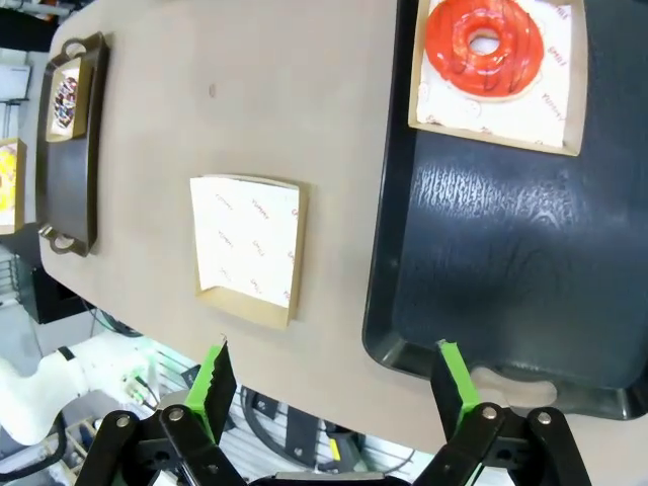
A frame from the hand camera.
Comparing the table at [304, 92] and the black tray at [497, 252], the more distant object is the table.
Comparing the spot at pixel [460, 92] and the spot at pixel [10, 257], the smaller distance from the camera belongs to the spot at pixel [460, 92].
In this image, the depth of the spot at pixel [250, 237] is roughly 390 millimeters.
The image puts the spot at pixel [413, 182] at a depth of 299 millimeters.
